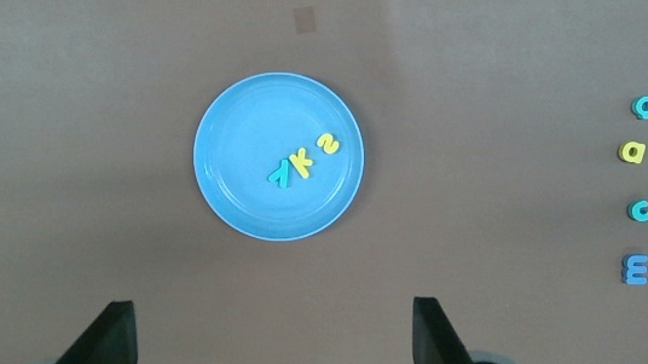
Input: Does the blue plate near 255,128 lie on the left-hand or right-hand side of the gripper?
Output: left
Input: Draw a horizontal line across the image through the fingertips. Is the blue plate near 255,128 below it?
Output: no
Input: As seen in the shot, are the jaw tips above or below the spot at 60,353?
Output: above
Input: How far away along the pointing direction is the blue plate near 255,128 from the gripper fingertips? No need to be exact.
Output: 0.40 m
